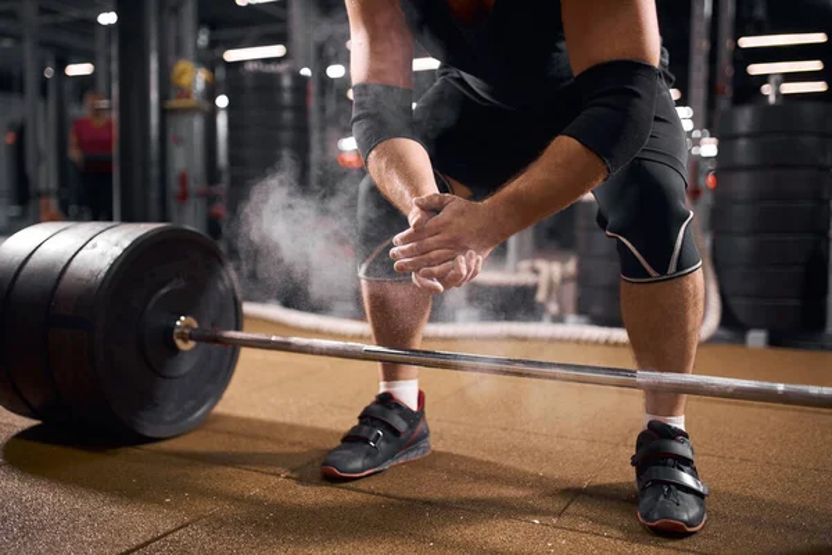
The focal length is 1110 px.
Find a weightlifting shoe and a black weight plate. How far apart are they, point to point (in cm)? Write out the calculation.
Weightlifting shoe: at (667, 480), depth ~ 208.8 cm
Black weight plate: at (137, 328), depth ~ 250.8 cm
Offset in the image plane ~ 112.9 cm
Depth offset = 250.8 - 208.8 = 42.0 cm
Total distance = sqrt(offset in the image plane**2 + depth offset**2) = sqrt(112.9**2 + 42.0**2) = 120.5 cm
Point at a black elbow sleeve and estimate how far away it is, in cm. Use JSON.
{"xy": [616, 110], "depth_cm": 192.3}
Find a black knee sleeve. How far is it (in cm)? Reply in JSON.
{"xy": [649, 222], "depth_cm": 209.7}
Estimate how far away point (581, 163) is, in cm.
191.9
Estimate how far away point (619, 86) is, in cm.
192.5
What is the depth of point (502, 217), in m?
1.936
